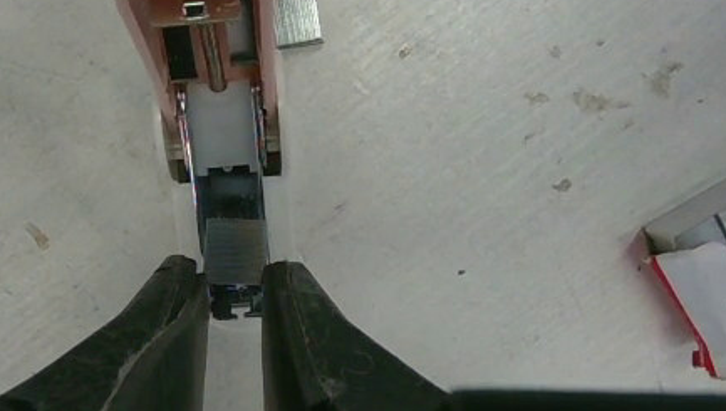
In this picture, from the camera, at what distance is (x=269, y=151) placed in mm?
155

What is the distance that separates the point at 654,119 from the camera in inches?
7.16

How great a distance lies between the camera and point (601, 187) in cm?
18.5

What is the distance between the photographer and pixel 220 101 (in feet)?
0.481

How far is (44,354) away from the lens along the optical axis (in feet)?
0.578

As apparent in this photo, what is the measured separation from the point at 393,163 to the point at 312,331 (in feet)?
0.264

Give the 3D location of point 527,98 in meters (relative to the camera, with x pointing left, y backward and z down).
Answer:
(-0.037, -0.176, -0.025)

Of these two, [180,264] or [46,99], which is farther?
[46,99]

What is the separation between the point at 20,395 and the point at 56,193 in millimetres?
100

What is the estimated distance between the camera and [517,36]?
0.171 metres

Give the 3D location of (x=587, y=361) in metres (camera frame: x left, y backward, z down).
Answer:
(-0.056, -0.198, 0.040)

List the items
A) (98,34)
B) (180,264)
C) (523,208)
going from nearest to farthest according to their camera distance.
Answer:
(180,264) → (98,34) → (523,208)

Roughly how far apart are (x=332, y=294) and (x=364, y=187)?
28mm

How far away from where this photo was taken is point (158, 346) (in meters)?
0.092

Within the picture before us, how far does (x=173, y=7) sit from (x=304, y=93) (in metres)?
0.069

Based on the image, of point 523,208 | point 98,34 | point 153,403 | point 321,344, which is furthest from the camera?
point 523,208

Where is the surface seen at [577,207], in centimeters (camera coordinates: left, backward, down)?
(-5.1, -18.5, 0.0)

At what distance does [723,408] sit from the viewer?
3.7cm

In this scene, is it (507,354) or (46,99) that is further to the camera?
(507,354)

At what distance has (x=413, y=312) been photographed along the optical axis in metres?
0.187

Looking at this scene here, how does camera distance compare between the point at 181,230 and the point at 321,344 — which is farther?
the point at 181,230

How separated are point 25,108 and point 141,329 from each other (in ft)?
0.285

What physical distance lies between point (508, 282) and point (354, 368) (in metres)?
0.106
